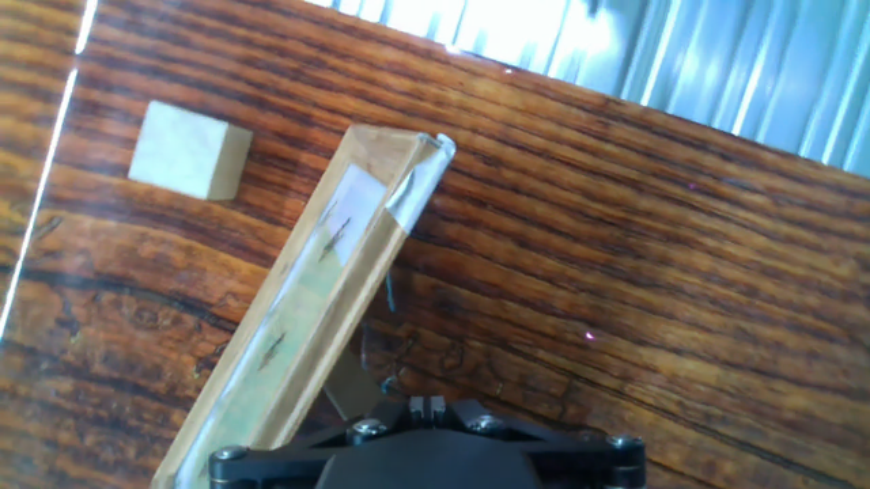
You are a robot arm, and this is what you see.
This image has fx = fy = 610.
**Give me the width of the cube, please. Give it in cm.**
7.7

